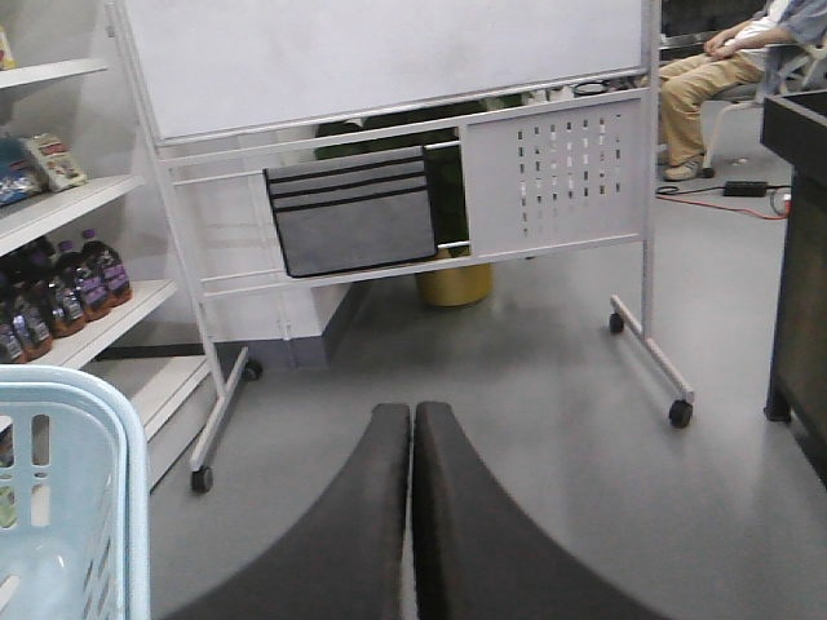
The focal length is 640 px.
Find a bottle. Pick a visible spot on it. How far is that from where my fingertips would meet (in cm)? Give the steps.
Where the fingertips would meet: at (411, 449), depth ≈ 12.0 cm
Bottle: at (98, 255), depth ≈ 162.1 cm
Ahead = object depth − fingertip depth = 162.1 − 12.0 = 150.1 cm
Right of the fingertips ≈ -78.4 cm
Down from the fingertips ≈ -11.9 cm
Distance = √(ahead² + right² + down²) = √(150.1² + (-78.4)² + (-11.9)²) = 169.8 cm
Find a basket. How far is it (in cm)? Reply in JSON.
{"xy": [73, 442], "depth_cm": 32.1}
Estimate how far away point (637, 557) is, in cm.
110.4
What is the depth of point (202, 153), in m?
1.62
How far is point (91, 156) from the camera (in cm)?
183.3
